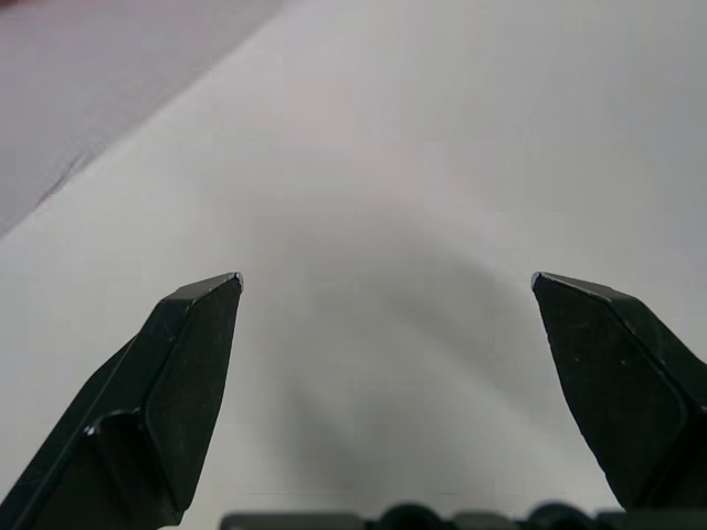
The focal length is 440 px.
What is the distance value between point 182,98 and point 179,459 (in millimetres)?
266

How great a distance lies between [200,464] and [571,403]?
0.235 feet

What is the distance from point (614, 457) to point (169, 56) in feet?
1.129

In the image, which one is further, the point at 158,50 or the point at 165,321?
the point at 158,50

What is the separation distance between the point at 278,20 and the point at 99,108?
0.140m

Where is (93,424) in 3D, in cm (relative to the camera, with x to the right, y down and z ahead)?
(-3.4, 2.1, 5.6)

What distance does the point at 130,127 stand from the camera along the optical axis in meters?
0.282

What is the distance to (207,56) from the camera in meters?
0.293

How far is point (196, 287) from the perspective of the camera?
8.5 centimetres

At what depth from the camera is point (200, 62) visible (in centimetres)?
29.2

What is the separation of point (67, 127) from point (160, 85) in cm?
7.5

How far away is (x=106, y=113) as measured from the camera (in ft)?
0.981

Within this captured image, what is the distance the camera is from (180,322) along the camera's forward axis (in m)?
0.070

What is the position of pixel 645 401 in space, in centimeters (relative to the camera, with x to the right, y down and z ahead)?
(4.5, 2.1, 6.5)

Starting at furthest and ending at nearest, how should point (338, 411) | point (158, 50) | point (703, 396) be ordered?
point (158, 50), point (338, 411), point (703, 396)

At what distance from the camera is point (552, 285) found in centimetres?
9.3

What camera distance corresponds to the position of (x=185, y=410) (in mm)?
69

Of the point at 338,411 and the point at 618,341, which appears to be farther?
the point at 338,411

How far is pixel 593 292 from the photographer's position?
0.265 feet

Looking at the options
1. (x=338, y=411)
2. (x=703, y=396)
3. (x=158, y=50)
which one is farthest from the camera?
(x=158, y=50)

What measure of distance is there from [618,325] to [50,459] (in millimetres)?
85

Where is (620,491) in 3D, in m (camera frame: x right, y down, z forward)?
(0.045, 0.038, 0.072)
